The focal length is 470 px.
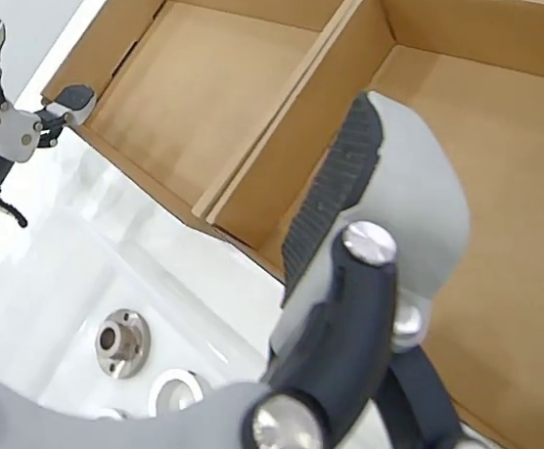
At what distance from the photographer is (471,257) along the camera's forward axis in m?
0.336

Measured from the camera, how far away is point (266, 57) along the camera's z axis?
1.518 feet

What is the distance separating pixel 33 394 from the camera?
46.2cm

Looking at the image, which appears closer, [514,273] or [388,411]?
[388,411]

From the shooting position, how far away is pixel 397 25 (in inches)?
14.85

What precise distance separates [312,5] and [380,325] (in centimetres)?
39.0

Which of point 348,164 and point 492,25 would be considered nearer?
point 348,164

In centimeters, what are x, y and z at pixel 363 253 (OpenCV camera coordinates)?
(1.4, 0.5, 8.9)

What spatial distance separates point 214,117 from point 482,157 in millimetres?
230

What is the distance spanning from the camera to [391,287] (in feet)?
0.289

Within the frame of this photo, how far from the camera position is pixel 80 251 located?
19.59 inches

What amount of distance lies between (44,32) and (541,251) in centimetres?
93.8

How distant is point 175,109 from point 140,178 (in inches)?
4.55

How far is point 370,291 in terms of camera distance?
0.086 meters

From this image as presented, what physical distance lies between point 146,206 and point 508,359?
30.6 cm

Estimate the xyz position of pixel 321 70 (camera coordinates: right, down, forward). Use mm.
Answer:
(36, -109, 352)

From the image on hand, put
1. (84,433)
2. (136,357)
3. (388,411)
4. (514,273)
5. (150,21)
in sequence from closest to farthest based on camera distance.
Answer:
(84,433), (388,411), (514,273), (136,357), (150,21)

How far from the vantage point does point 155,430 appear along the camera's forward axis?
6.4 cm

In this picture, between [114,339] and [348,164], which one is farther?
[114,339]

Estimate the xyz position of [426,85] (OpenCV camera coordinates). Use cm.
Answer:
(11.2, -10.2, 38.1)

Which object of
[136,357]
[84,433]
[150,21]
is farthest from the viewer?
[150,21]

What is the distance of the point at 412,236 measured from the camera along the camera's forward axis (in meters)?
0.096

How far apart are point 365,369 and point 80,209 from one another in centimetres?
49.7
